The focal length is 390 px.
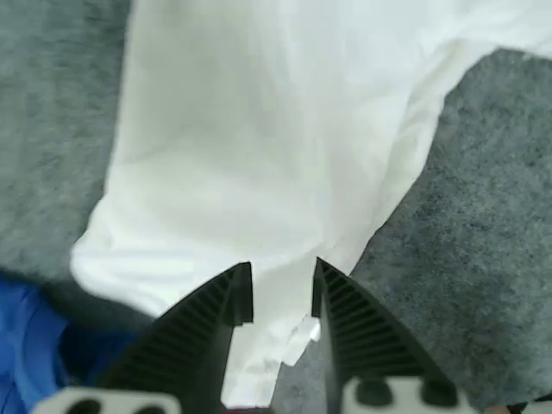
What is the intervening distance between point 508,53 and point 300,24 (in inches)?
3.53

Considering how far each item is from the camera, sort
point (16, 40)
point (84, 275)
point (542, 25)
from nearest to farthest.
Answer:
point (542, 25), point (16, 40), point (84, 275)

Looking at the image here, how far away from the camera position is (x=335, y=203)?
7.67 inches

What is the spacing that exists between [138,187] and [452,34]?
0.542ft

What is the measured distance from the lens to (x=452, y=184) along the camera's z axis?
0.185 metres

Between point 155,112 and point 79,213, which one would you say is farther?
point 79,213

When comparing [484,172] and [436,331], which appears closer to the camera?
[484,172]

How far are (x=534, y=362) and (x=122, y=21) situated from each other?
0.267m

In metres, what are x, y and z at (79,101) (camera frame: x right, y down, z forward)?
(-0.097, -0.053, 0.195)

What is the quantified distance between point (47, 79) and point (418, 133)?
7.16 inches

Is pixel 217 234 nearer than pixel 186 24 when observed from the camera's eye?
No

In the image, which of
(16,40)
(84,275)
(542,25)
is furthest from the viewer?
(84,275)

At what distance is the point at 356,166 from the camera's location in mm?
188

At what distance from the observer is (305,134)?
0.186m

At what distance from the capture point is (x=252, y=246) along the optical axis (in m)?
0.206

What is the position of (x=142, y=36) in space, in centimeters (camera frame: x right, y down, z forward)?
(-6.1, -7.9, 18.1)

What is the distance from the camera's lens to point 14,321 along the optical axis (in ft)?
0.717

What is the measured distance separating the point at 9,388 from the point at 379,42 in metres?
0.284

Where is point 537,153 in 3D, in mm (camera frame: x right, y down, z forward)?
(119, -25, 177)

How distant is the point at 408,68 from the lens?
173 mm

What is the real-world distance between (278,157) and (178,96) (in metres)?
0.056

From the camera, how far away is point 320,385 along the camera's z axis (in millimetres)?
227

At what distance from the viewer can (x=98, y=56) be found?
187 millimetres
